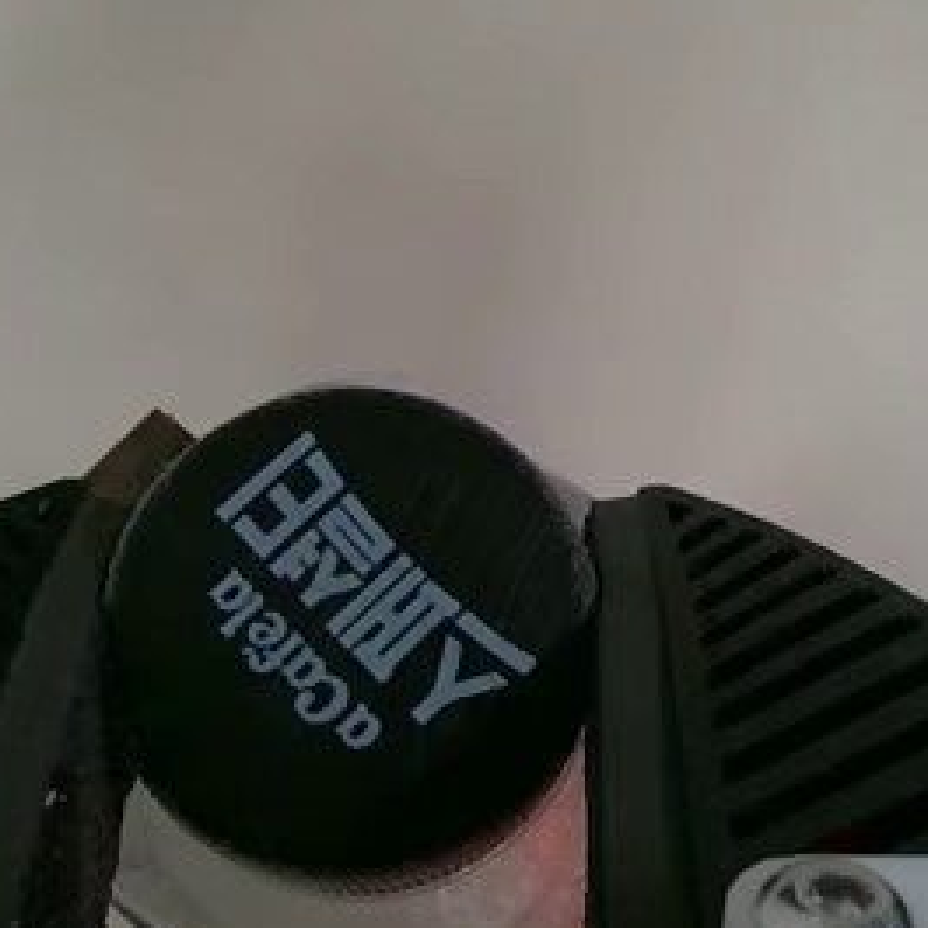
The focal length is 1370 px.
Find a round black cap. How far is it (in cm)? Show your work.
Location: (355, 590)
Edge pixels: (350, 390), (350, 877)
Apparent span = 877 - 390 = 487 px
Actual span ~ 3.9 cm
Depth = focal length * actual span / apparent span = 1370 * 3.9 / 487 = 11.0 cm
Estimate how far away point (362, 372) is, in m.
0.316
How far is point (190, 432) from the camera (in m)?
0.308
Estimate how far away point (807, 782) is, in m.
0.086
